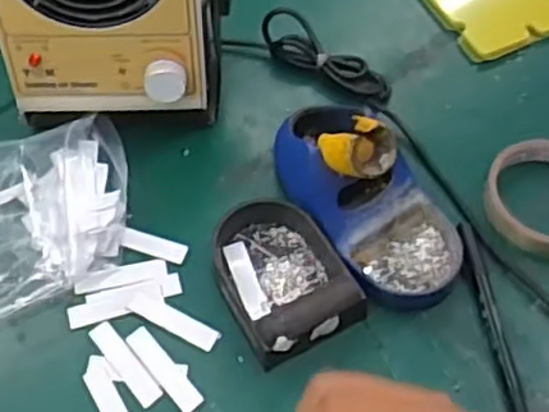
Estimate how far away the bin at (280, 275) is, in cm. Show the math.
Edges: (243, 205), (320, 342)
True size: about 10.6 cm
Size in the image = sqrt((320 - 243)^2 + (342 - 205)^2) = 157 px
Focal length: about 800 px
Depth = focal length * true size / size in the image = 800 * 10.6 / 157 = 54.0 cm
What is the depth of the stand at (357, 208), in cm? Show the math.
Edges: (295, 113), (448, 293)
True size: about 16.0 cm
Size in the image = sqrt((448 - 295)^2 + (293 - 113)^2) = 236 px
Depth = focal length * true size / size in the image = 800 * 16.0 / 236 = 54.2 cm
